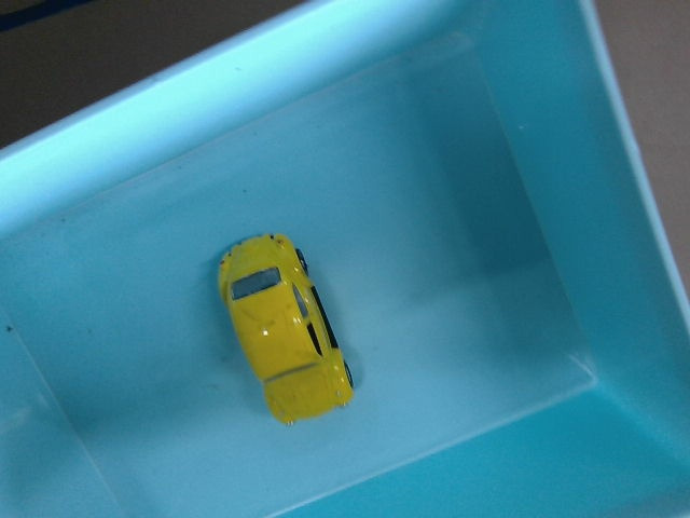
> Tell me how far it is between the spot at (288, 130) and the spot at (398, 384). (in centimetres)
15.5 centimetres
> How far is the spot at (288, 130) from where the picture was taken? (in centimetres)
26.6 centimetres
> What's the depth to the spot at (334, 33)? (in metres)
0.188 metres
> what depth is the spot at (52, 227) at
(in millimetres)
277 millimetres
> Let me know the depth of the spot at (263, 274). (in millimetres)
251 millimetres
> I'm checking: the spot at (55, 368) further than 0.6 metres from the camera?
no
